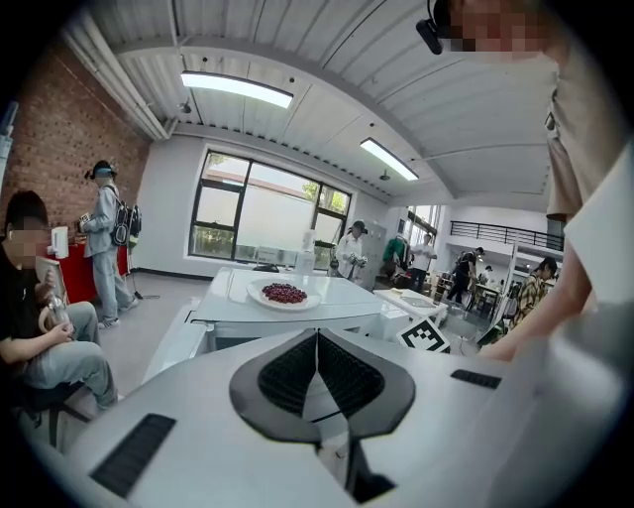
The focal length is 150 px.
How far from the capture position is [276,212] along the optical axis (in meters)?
3.291

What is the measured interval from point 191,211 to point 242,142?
1.654m

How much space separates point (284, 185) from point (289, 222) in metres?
0.890

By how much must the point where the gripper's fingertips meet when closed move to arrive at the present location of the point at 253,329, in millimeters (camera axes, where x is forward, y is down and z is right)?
(97, 60, -104)

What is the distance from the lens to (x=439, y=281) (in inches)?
206.04

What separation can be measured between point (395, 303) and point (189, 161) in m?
3.929

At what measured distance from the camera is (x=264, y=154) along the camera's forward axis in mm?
2627

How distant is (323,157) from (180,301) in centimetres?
371.9

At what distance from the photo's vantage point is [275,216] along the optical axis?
3301 millimetres

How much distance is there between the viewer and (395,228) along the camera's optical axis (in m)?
4.609

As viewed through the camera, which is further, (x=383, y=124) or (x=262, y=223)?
(x=262, y=223)

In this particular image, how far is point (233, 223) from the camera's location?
290.9cm

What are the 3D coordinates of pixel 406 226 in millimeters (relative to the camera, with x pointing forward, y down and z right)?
(4894, -1074, 3292)

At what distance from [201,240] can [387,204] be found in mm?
5008

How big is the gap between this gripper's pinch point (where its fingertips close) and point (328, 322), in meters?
0.172

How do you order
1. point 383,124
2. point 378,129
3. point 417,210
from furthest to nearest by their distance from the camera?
point 417,210 > point 378,129 > point 383,124

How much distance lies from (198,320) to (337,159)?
137.42 inches

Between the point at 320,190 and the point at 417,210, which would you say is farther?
the point at 417,210

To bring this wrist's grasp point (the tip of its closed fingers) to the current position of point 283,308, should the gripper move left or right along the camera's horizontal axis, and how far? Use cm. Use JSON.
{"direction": "left", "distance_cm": 6.3}

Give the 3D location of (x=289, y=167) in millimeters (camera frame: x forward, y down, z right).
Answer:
(2987, -1959, -567)

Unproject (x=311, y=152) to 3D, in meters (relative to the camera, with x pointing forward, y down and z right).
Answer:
(2.757, -2.167, -0.084)

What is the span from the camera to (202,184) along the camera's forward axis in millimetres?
2460

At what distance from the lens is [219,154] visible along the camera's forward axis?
2459mm

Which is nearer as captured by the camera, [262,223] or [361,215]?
[262,223]

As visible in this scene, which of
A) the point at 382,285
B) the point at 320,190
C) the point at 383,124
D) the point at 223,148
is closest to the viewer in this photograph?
the point at 383,124

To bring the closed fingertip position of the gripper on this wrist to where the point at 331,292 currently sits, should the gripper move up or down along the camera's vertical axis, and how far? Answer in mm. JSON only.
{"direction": "down", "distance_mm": 47}

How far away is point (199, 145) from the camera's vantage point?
2.037m
